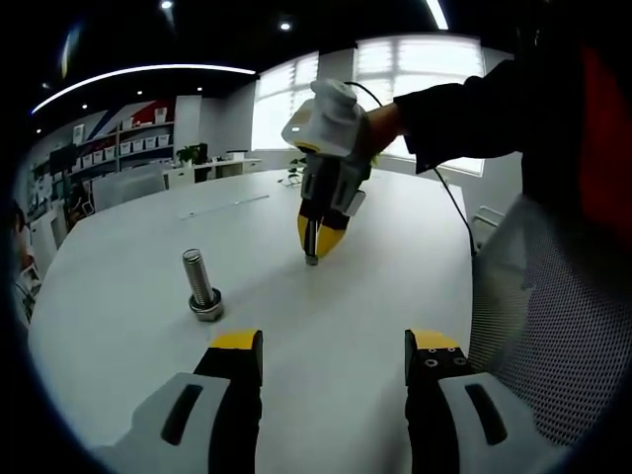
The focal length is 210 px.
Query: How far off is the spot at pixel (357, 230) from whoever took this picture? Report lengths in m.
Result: 0.407
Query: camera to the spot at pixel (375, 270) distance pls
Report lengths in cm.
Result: 27.5
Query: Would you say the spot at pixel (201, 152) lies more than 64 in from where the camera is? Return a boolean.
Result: true
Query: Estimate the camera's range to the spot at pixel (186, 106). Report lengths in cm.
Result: 351.8
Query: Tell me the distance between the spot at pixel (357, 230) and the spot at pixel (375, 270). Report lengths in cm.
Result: 14.5
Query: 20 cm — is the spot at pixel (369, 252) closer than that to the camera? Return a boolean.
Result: false
